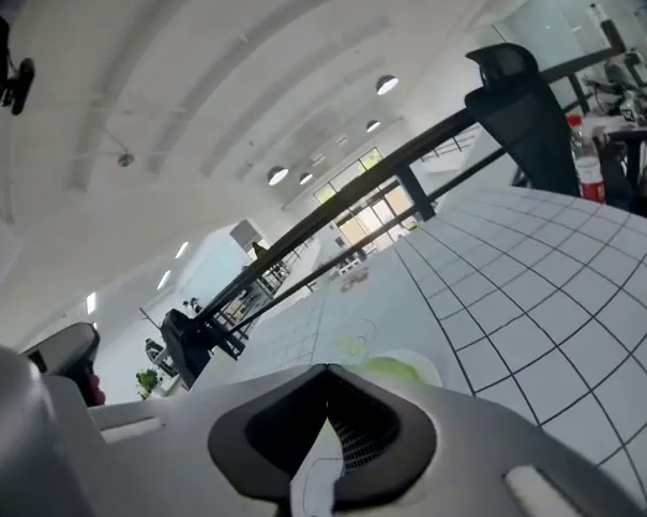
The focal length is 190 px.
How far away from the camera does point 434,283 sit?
35.6cm

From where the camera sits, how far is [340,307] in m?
0.536

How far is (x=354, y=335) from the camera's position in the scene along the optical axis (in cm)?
39.0

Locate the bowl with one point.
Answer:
(396, 369)

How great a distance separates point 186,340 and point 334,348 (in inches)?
42.14

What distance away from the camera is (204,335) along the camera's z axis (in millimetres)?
1047

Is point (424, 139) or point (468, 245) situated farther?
point (424, 139)

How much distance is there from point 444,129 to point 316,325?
0.857 metres

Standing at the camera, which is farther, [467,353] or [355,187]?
[355,187]

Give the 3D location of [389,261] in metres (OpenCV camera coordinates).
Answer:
(0.209, 0.009, 0.575)

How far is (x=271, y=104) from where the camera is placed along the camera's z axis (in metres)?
3.277

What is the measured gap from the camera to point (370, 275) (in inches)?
22.92

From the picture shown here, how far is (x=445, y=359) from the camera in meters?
0.213

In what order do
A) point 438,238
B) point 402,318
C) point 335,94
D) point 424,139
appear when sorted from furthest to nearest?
point 335,94, point 424,139, point 438,238, point 402,318

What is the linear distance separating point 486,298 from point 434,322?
0.096 m

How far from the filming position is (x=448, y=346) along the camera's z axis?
226mm

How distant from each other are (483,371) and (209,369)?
85.0 cm

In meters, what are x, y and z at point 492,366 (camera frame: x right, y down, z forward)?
(0.207, 0.130, 0.157)
